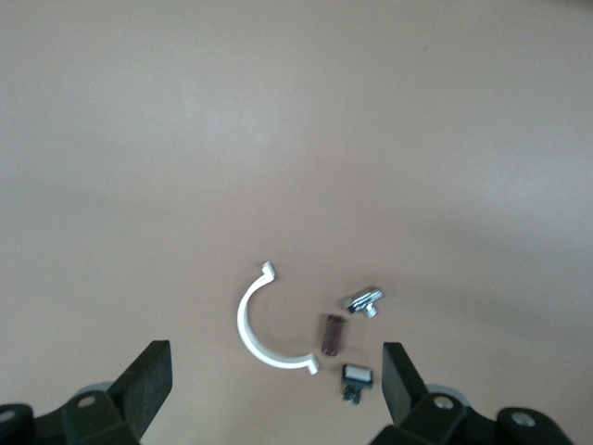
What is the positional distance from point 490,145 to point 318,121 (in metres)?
0.260

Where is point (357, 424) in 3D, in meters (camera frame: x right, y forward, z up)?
(0.101, 0.626, -0.347)

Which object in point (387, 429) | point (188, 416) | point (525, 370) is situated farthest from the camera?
point (188, 416)

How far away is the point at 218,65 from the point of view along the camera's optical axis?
558 millimetres

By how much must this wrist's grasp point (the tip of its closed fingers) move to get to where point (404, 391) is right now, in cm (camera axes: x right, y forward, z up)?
(4.4, -4.8, 0.9)

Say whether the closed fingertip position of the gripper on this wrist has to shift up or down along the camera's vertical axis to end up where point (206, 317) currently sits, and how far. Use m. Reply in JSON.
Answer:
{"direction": "down", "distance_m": 0.097}

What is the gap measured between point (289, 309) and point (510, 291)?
35.4 cm

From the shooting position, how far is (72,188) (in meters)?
0.617

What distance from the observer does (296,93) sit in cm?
55.2

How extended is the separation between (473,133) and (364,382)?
0.424 meters

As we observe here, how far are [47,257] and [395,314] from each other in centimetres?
62.0

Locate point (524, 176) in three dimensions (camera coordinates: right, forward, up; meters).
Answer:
(0.338, 0.534, 0.075)

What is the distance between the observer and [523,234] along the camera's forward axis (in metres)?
0.547

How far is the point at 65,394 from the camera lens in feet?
2.241

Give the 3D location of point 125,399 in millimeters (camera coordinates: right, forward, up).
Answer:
(-56, 114, -55)

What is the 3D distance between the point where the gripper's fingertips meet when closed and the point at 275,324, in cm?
46.3

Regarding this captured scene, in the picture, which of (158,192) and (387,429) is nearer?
(387,429)

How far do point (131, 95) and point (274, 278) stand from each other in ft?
1.246

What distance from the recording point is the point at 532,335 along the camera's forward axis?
568 mm

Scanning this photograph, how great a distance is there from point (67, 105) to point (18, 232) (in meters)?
0.247

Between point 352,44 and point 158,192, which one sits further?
point 158,192

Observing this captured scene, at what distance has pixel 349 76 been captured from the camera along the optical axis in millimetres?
540

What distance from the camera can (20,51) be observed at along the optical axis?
58.9cm

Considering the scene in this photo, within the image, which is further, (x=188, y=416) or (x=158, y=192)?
(x=188, y=416)

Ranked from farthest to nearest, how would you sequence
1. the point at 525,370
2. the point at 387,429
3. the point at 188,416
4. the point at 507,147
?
1. the point at 188,416
2. the point at 525,370
3. the point at 507,147
4. the point at 387,429

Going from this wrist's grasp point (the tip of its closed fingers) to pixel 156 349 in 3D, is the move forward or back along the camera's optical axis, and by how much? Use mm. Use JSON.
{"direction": "back", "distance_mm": 24}

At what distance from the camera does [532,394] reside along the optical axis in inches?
22.97
